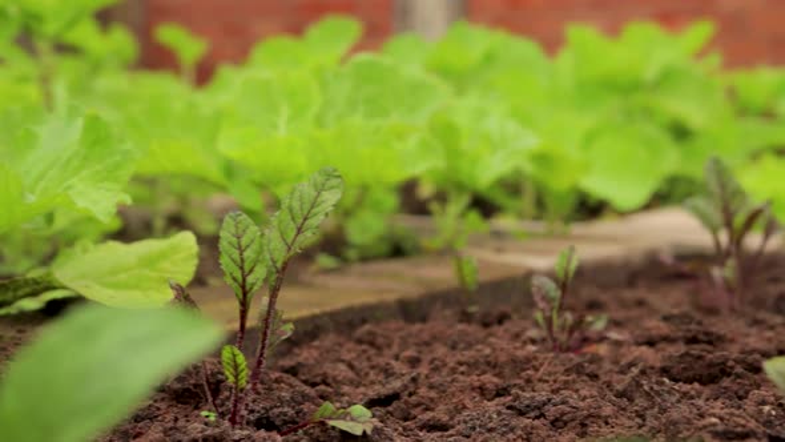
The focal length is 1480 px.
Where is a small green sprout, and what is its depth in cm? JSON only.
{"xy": [266, 269], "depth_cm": 65.6}
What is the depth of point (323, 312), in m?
0.874
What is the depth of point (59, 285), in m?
0.785
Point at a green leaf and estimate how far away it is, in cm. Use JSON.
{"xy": [131, 270], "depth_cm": 76.3}
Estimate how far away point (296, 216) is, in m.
0.652
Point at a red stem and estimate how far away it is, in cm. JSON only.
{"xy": [268, 326], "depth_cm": 66.3}
